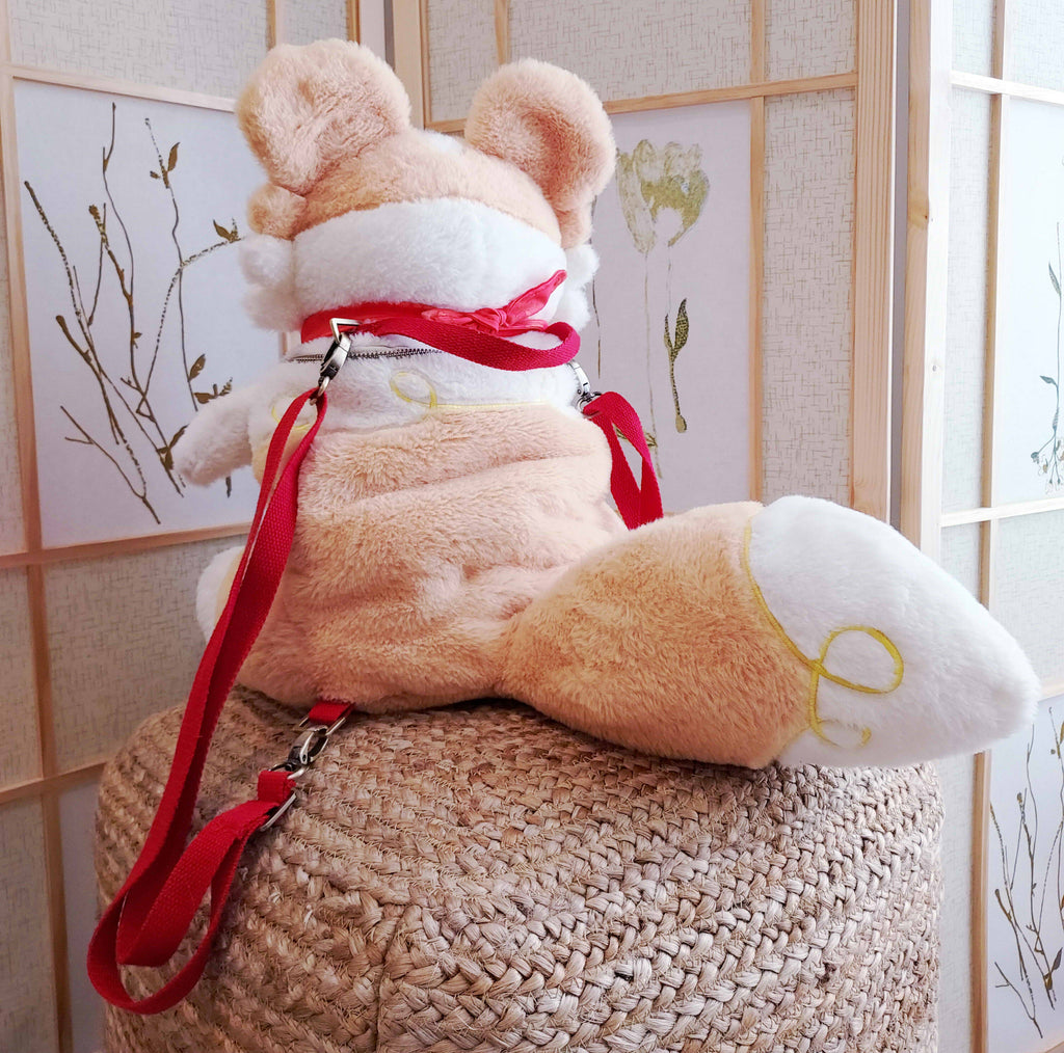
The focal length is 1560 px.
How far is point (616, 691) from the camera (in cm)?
80.6
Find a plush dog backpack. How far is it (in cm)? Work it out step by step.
Position in the image: (507, 494)
Opposite edges: (239, 115), (902, 762)
Span in pixels = sqrt((902 - 239)**2 + (762 - 115)**2) = 926 px
Real span ~ 51.2 cm
Distance = focal length * real span / span in pixels = 1560 * 51.2 / 926 = 86.3 cm
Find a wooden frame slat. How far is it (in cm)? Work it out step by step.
Position in the image: (698, 98)
Opposite edges: (426, 111), (855, 81)
Span in pixels = sqrt((855 - 426)**2 + (111 - 81)**2) = 430 px
Real span ~ 31.6 cm
Distance = focal length * real span / span in pixels = 1560 * 31.6 / 430 = 114.6 cm
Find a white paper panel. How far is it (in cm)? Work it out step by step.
Position in the image: (165, 288)
Opposite edges: (130, 99), (133, 533)
Span in pixels = sqrt((133 - 130)**2 + (533 - 99)**2) = 434 px
Real span ~ 32.8 cm
Distance = focal length * real span / span in pixels = 1560 * 32.8 / 434 = 117.9 cm
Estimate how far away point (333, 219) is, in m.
0.883
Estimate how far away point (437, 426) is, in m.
0.865
